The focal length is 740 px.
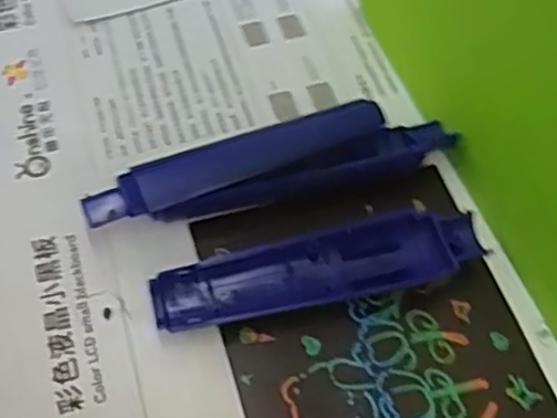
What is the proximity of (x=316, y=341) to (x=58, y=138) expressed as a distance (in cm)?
18.4

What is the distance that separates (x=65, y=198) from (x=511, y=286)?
0.775 feet

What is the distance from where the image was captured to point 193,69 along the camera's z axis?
0.442 meters

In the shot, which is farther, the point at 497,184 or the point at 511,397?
the point at 497,184

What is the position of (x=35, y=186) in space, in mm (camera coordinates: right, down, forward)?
(-134, -12, 403)

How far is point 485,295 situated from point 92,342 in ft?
0.663

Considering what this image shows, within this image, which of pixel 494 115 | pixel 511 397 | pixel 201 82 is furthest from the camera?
pixel 494 115

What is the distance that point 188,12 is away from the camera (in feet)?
1.524

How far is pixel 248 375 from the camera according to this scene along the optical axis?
0.362 m

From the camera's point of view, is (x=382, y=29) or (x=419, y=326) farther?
(x=382, y=29)

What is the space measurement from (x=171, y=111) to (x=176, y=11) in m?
0.076

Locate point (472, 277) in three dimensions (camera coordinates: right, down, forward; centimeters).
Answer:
(10.1, 3.5, 39.7)

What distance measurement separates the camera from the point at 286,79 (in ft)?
1.475

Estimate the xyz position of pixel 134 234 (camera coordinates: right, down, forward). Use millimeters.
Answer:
(-78, 14, 397)

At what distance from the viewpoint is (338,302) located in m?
0.379

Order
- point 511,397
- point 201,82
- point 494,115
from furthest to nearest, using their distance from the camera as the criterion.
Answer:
point 494,115
point 201,82
point 511,397

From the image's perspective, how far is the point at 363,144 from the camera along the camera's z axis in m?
0.402

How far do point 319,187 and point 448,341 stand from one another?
0.331ft

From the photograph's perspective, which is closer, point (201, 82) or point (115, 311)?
point (115, 311)

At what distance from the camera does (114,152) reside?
415 mm

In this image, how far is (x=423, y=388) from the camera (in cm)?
36.4

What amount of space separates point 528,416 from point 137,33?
303mm

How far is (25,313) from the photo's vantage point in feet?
1.184
